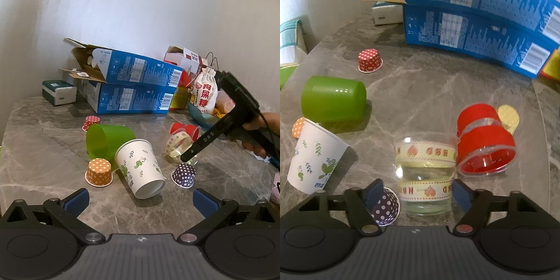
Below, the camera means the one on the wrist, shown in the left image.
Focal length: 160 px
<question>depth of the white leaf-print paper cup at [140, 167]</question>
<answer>~24.1 centimetres</answer>
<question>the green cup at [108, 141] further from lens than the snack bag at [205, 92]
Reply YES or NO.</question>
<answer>NO</answer>
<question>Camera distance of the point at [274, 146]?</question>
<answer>~20.3 centimetres</answer>
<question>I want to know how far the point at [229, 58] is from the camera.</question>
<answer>~88.6 centimetres</answer>
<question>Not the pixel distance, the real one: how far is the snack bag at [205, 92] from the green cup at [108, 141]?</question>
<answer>~47.1 centimetres</answer>
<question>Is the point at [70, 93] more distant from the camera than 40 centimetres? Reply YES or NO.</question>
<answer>YES</answer>
